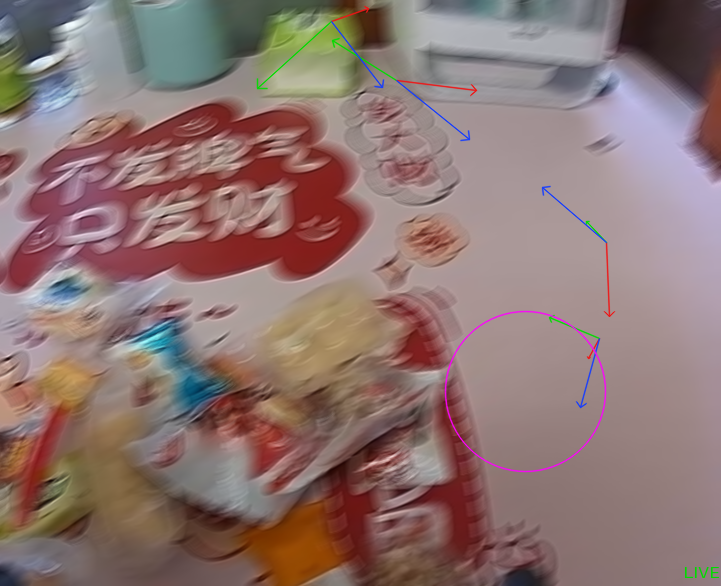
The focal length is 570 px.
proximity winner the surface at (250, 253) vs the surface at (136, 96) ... The surface at (250, 253)
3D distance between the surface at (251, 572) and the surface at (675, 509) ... 27.3 cm
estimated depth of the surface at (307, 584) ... 25.0 cm
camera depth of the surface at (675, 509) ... 30.7 cm
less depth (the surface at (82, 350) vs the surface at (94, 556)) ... The surface at (94, 556)
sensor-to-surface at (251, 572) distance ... 26.9 cm
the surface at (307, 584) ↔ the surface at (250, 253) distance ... 26.2 cm
